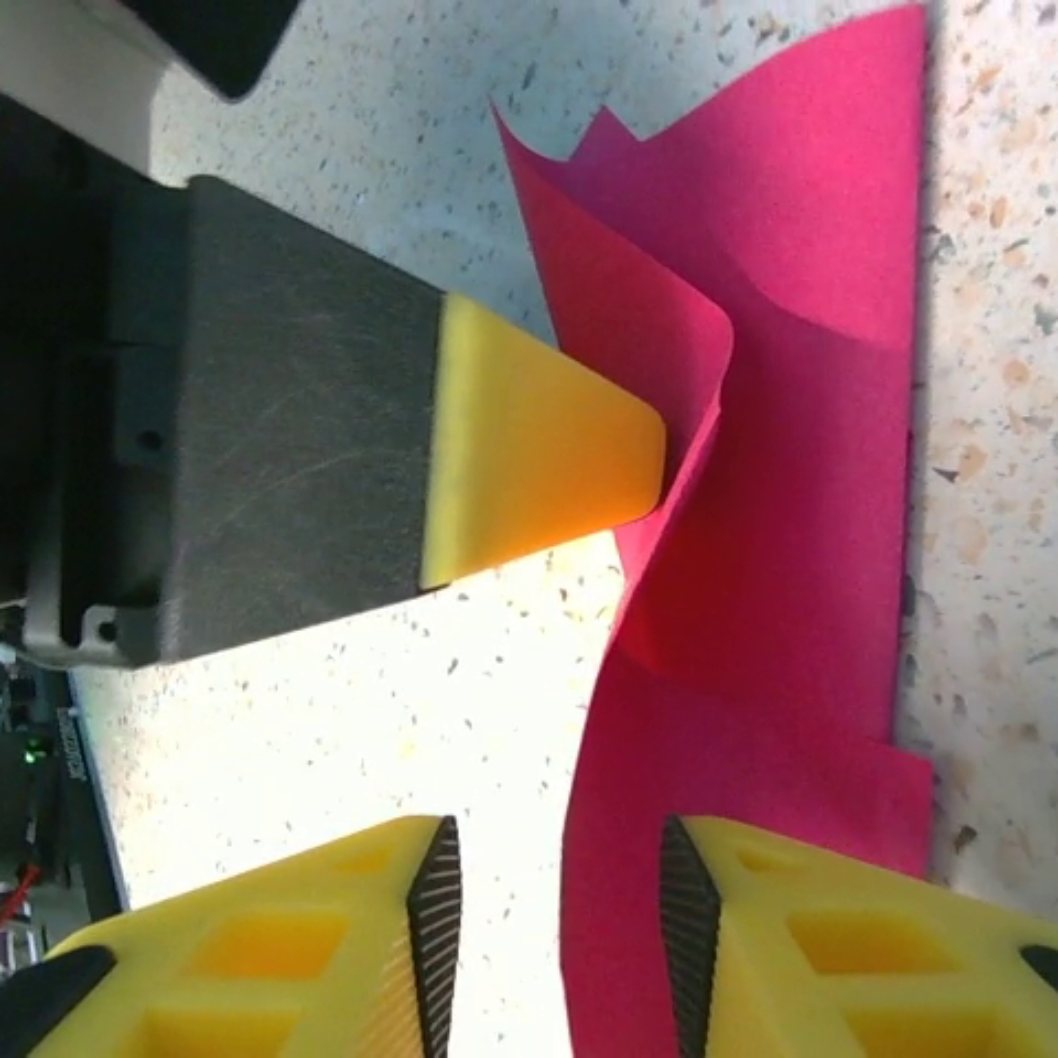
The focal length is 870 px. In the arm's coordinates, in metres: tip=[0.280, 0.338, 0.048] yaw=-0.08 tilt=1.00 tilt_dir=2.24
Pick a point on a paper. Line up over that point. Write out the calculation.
Paper: at (728, 258)
Going straight down, the gripper lands at: (760, 826)
Error right in the image ~ 0.000 m
Error up in the image ~ 0.084 m
Image right, in the arm's axes = (cos(yaw), sin(yaw)) = (cos(-0.08), sin(-0.08)) = (0.997, -0.080)
Image up, in the arm's axes = (-sin(yaw), cos(yaw)) = (0.080, 0.997)
Move = error right * image right + error up * image up = 0.000 * (0.997, -0.080) + 0.084 * (0.080, 0.997) = (0.007, 0.084) m
Target = tip + move = (0.280, 0.338) + (0.007, 0.084) = (0.287, 0.422) m
Distance to move = sqrt(0.007**2 + 0.084**2) = 0.084 m
Lined up already (within 0.02 m)? 0.084 >= 0.02, so no
